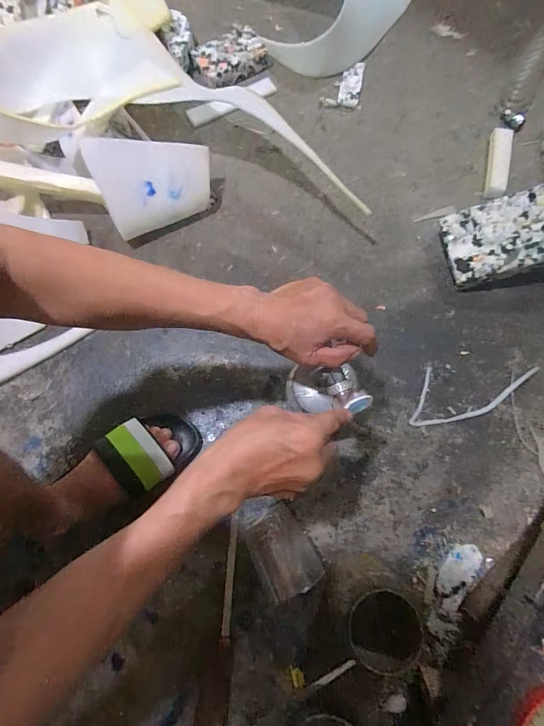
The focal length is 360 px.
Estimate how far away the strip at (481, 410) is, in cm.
56.6
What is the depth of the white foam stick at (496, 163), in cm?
66.9
